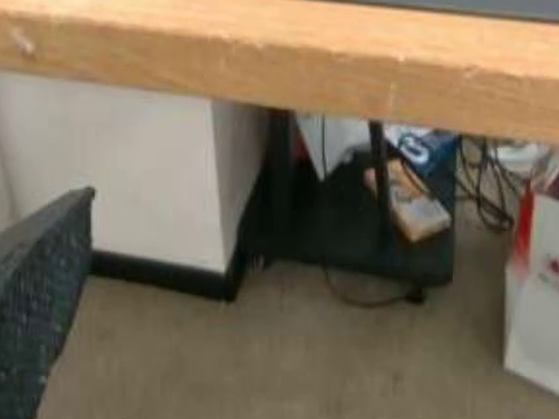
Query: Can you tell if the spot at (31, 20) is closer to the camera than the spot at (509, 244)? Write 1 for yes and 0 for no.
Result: 1
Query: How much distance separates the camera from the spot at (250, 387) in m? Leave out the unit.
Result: 1.16
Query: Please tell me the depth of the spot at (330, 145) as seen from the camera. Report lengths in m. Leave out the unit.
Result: 1.34
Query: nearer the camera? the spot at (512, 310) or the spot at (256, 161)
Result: spot at (512, 310)
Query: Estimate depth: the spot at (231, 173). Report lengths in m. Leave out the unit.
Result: 1.23
